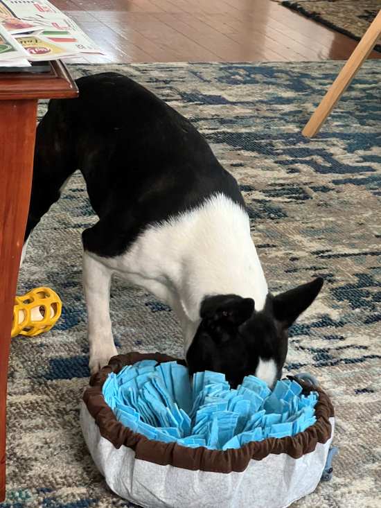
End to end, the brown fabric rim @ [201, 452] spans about 31 centimeters.
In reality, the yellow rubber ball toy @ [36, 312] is 10 centimeters wide.
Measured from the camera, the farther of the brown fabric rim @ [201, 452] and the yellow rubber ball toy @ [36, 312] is the yellow rubber ball toy.
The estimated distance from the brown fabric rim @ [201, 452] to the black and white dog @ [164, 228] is 39 centimeters.
